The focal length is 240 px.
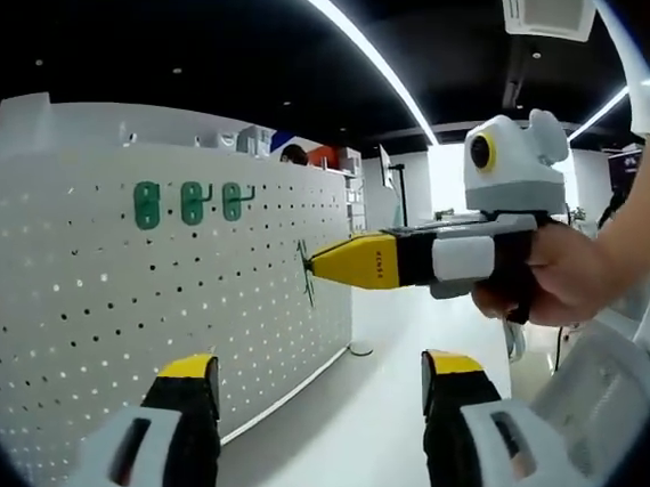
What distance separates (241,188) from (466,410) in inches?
11.32

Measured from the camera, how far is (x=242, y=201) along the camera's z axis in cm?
27.4

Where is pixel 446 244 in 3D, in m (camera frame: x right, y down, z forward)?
(0.057, 0.000, 0.104)

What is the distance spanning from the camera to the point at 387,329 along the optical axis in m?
0.578

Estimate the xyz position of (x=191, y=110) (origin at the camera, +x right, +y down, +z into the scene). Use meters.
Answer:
(-1.653, -1.668, 2.332)

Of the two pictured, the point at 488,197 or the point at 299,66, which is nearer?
the point at 488,197

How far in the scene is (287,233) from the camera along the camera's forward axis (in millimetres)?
341

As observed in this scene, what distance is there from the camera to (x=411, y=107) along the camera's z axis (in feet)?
10.260

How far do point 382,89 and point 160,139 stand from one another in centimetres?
311.4

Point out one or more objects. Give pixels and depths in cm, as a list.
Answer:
- pegboard [120,307]: 15.3 cm
- white tabletop [372,422]: 27.5 cm

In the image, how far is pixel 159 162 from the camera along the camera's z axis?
182 mm

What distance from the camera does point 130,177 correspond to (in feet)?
0.524

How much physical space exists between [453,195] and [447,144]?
128.4 cm

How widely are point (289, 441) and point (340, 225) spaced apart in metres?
0.382

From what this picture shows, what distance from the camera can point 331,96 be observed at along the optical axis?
122.04 inches

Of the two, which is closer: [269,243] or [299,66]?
[269,243]

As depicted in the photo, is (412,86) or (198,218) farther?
(412,86)

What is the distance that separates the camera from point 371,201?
5417mm
